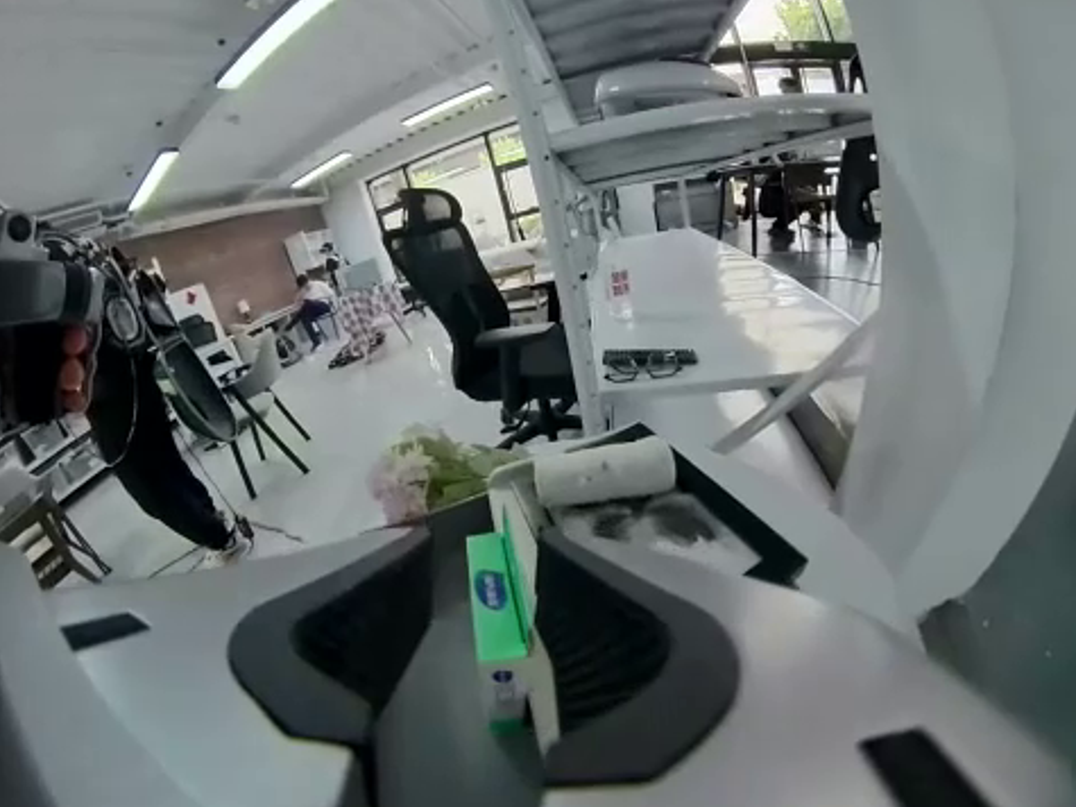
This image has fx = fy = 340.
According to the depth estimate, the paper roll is 8 inches from the camera.
